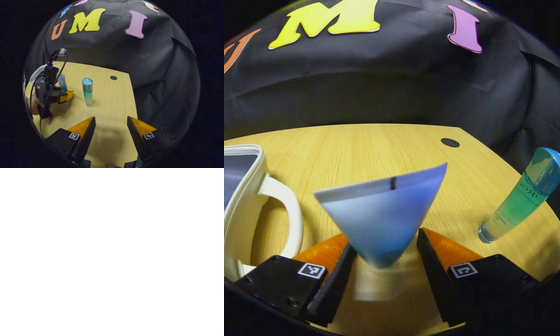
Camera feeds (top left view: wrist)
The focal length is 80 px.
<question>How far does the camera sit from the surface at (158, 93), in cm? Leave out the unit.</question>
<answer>72.9</answer>
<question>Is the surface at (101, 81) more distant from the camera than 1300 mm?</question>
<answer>Nope.</answer>
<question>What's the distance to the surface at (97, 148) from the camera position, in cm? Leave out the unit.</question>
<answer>17.4</answer>
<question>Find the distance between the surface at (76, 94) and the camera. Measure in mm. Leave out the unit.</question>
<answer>382</answer>
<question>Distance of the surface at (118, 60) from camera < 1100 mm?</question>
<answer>Yep.</answer>
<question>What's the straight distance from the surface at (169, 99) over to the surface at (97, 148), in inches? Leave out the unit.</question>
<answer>29.0</answer>
